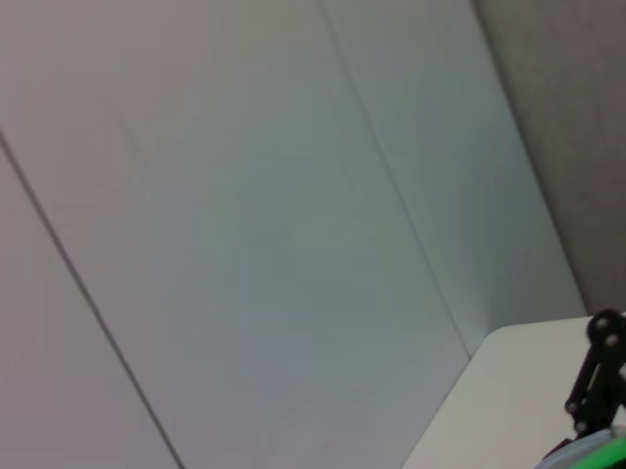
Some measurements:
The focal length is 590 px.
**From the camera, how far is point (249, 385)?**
0.482 m

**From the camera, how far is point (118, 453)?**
0.394 m

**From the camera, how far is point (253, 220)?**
0.519 m

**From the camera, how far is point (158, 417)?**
0.420 m

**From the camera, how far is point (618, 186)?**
0.906 m

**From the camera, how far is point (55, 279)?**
0.386 m

